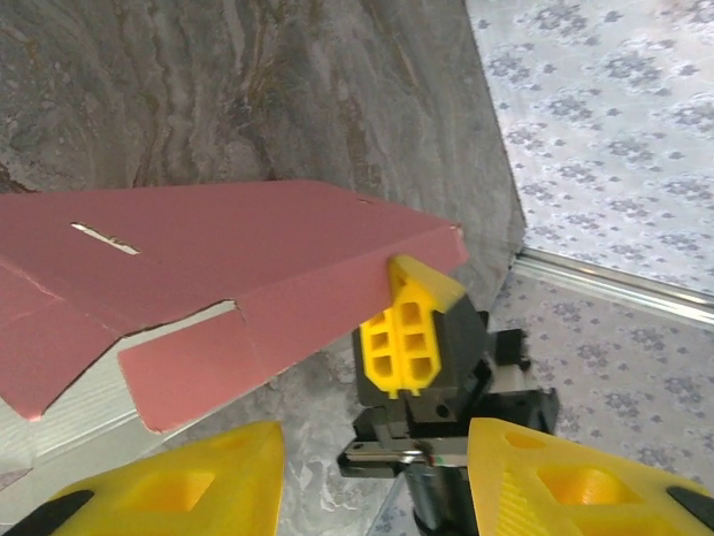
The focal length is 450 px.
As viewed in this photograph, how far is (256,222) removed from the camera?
21.8 centimetres

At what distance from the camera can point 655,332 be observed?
28.30 inches

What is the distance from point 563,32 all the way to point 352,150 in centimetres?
25.1

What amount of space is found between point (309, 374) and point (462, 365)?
284 millimetres

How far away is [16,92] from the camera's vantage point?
22.2 centimetres

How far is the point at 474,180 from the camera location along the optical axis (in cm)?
59.9

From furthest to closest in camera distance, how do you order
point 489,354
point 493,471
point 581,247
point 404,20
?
point 581,247
point 404,20
point 489,354
point 493,471

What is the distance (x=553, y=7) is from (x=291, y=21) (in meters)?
0.268

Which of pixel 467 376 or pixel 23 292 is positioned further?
pixel 467 376

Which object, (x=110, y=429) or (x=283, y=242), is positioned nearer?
(x=283, y=242)

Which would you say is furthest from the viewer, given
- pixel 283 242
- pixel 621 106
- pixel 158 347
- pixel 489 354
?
pixel 621 106

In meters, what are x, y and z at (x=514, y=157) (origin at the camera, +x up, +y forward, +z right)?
(0.161, 0.650, 0.228)

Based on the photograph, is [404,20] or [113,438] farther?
[404,20]

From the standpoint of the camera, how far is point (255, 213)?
0.233 m

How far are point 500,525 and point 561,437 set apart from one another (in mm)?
746

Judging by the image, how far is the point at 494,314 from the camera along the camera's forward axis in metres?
0.860

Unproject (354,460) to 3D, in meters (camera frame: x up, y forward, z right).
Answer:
(-0.098, 0.229, -0.001)

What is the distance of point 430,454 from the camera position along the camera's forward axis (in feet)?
0.648

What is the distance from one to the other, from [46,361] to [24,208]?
0.339ft

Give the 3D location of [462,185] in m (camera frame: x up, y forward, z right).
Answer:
(0.106, 0.580, 0.136)

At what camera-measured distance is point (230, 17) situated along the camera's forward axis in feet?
0.955

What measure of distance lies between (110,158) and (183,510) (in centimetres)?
25.7

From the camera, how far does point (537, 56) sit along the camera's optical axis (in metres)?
0.485
